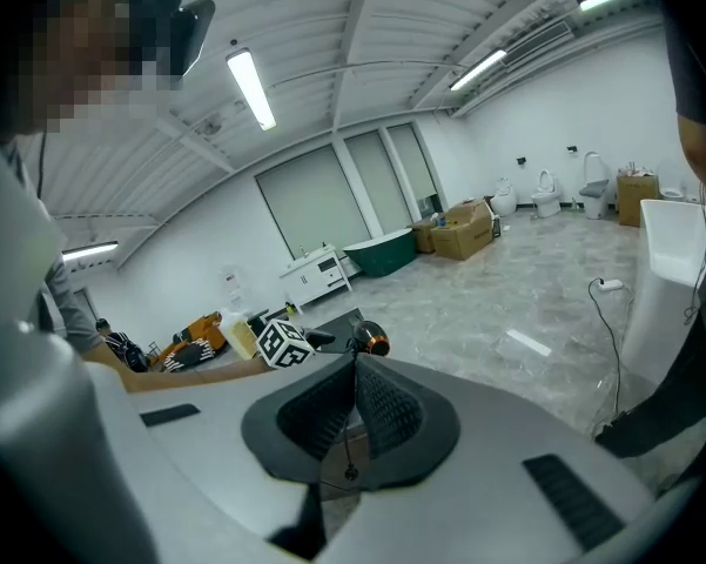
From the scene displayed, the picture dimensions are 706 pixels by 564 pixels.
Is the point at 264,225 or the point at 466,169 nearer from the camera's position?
the point at 264,225

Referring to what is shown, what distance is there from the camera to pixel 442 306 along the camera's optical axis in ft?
5.699

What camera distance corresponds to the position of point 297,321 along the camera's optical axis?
2836 millimetres

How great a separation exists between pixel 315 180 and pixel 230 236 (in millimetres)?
1952

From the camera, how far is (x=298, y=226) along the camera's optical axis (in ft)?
10.619

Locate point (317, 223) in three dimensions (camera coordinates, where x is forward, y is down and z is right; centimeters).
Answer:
(330.2, -112.6, -68.8)

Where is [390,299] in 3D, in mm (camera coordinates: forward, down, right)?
(2305, 227, 496)

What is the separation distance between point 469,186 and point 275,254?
485.4 centimetres

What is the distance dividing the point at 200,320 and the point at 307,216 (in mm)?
3113

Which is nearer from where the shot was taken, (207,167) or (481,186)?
(207,167)

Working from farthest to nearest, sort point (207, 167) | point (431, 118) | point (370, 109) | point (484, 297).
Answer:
point (431, 118)
point (370, 109)
point (207, 167)
point (484, 297)

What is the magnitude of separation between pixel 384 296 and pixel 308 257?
1500 millimetres

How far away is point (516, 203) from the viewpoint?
10.059 feet

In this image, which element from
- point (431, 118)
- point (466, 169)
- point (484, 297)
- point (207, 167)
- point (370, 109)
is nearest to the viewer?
point (484, 297)

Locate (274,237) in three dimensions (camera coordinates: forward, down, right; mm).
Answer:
(3155, -827, -1499)

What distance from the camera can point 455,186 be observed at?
3.596 m

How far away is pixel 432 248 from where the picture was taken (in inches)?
118.13

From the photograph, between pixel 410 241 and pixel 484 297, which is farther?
pixel 410 241

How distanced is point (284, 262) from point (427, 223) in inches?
108.05

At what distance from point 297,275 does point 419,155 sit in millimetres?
3779

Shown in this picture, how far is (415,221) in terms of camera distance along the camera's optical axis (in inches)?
145.40

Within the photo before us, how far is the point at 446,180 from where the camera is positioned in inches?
138.53

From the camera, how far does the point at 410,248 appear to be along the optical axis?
10.116 ft
